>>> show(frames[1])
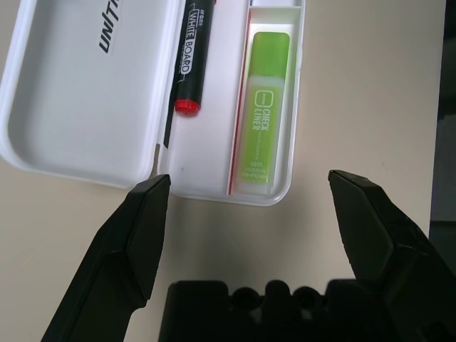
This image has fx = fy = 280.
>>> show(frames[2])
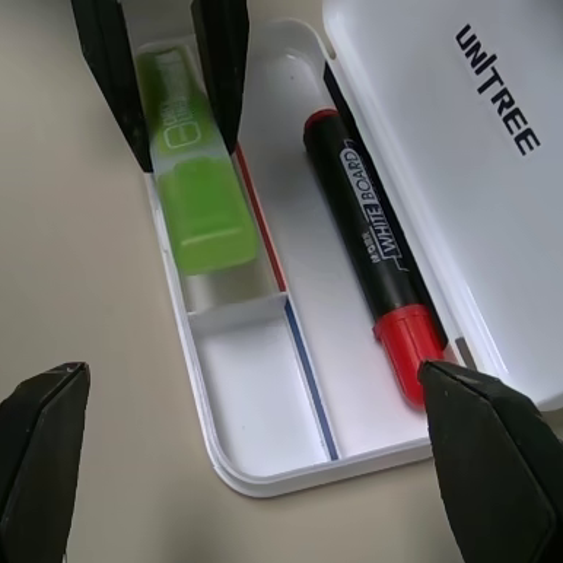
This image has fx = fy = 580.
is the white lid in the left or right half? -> right
